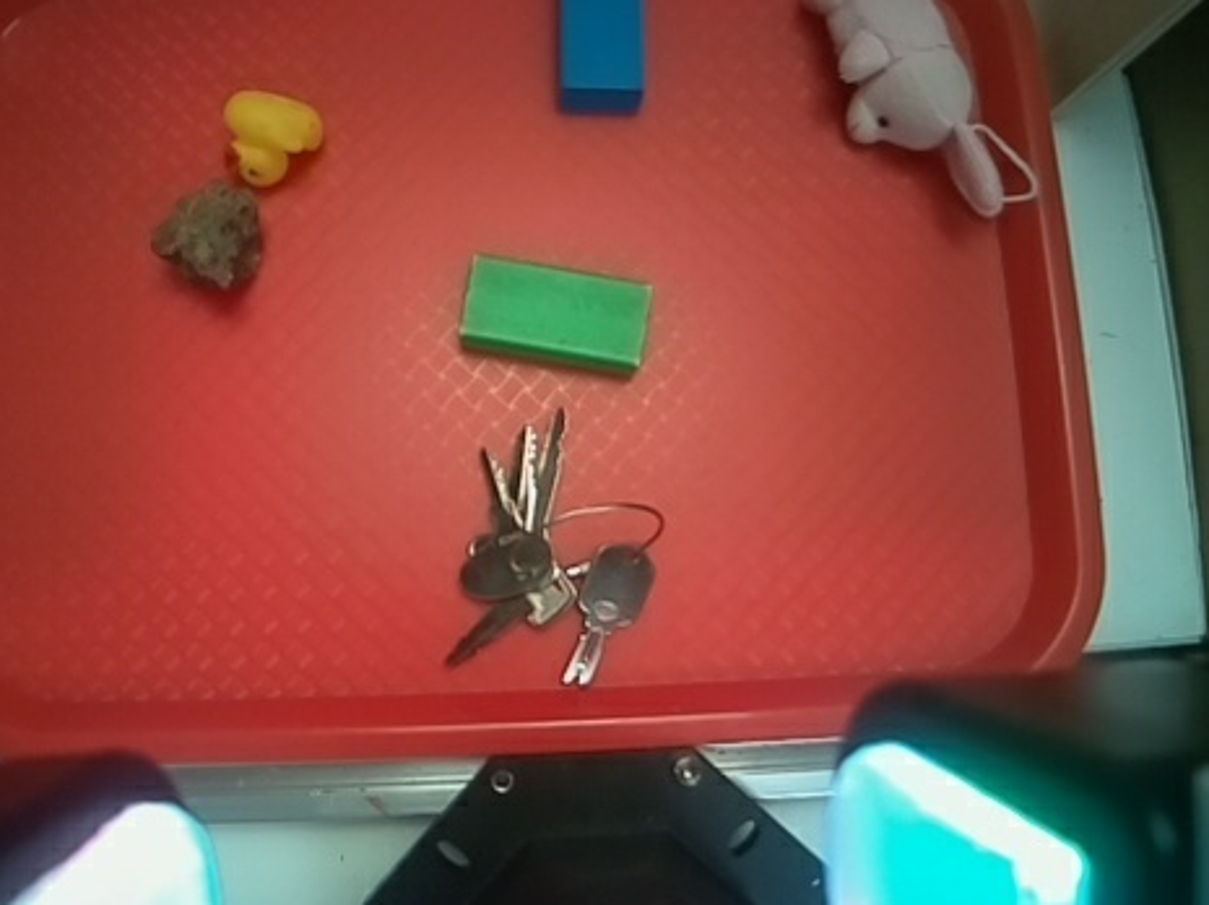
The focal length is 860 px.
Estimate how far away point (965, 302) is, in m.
0.303
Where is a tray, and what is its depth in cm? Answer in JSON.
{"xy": [3, 654], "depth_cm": 28.3}
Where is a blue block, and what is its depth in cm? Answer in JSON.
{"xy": [599, 24], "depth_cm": 29.8}
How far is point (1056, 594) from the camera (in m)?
0.287
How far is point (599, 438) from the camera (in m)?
0.295
